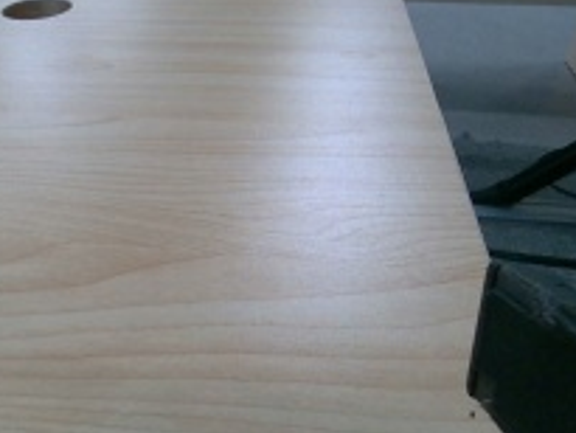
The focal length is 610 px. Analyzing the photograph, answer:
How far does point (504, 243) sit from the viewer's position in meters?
1.279

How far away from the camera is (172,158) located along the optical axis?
0.843 feet

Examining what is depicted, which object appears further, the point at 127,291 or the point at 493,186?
the point at 493,186

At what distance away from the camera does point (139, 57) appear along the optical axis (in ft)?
1.134

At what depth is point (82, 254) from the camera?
0.660 feet

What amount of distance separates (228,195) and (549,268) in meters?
1.110

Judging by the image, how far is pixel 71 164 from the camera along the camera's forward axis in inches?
9.77

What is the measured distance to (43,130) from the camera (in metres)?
0.271

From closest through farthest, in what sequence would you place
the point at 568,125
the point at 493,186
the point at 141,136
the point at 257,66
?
1. the point at 141,136
2. the point at 257,66
3. the point at 493,186
4. the point at 568,125

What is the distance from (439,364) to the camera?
0.576ft

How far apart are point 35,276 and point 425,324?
12.3 centimetres

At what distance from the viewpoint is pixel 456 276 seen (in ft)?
0.680

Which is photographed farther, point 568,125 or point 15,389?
point 568,125

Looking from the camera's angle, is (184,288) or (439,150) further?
(439,150)

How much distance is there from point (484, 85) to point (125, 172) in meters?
1.817

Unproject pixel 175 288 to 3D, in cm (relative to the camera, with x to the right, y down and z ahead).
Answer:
(-3.6, 2.3, 19.1)

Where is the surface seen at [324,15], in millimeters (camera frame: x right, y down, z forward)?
(21, -128, 412)

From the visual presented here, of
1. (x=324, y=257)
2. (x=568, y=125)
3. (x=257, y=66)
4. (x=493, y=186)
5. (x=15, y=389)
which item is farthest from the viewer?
(x=568, y=125)

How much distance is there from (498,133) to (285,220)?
155.8 cm

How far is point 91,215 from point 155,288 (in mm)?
50

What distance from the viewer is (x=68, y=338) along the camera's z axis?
170mm

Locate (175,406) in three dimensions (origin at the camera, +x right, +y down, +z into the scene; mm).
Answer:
(-29, 49, 154)

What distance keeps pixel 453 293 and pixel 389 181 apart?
6.4cm
